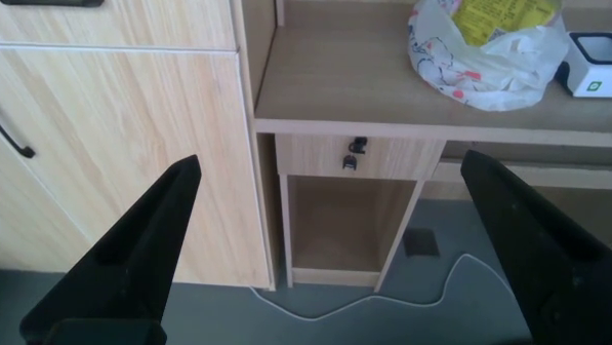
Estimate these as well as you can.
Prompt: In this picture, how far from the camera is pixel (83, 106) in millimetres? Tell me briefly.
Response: 504 millimetres or so.

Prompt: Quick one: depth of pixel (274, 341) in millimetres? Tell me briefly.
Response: Roughly 935 millimetres.

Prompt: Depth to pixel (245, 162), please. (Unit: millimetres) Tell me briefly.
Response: 583 millimetres, roughly.

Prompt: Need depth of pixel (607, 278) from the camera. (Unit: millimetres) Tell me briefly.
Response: The camera is 74 millimetres from pixel (607, 278).

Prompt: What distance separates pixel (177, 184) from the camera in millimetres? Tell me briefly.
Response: I'd say 111 millimetres.

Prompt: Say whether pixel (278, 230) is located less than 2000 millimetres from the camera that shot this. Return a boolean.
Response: True

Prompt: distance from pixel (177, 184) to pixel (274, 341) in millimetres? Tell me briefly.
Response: Around 952 millimetres.

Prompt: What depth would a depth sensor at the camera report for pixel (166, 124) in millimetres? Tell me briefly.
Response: Maybe 526 millimetres.

